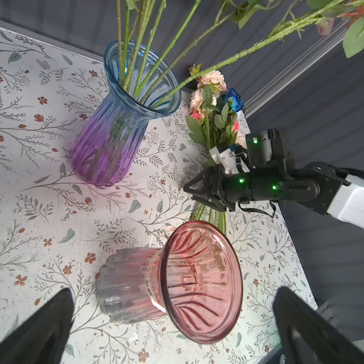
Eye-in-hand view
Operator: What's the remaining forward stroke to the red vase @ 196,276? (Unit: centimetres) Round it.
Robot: approximately 11 cm
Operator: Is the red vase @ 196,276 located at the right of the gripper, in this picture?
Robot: yes
